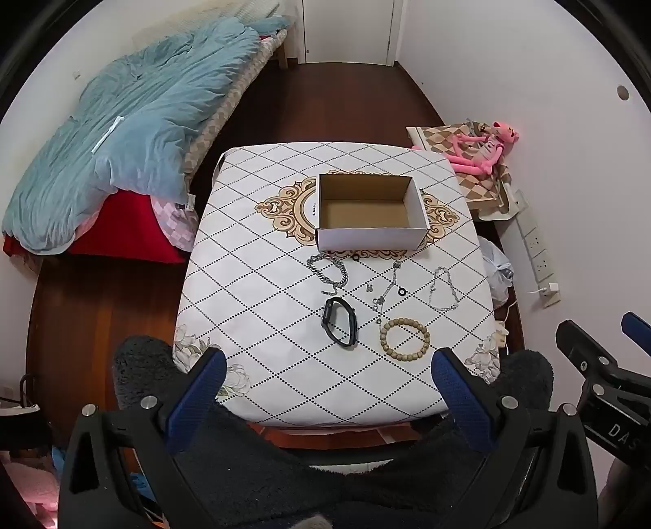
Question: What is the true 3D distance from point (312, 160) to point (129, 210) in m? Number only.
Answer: 0.524

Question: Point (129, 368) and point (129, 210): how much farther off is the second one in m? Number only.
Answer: 0.245

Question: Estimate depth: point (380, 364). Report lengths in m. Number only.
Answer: 0.362

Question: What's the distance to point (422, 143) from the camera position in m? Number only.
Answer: 0.897

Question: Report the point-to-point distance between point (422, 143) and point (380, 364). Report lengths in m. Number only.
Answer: 0.936

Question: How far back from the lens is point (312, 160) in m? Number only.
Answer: 0.533

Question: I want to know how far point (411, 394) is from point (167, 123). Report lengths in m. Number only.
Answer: 0.774

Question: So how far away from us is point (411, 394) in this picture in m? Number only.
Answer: 0.341

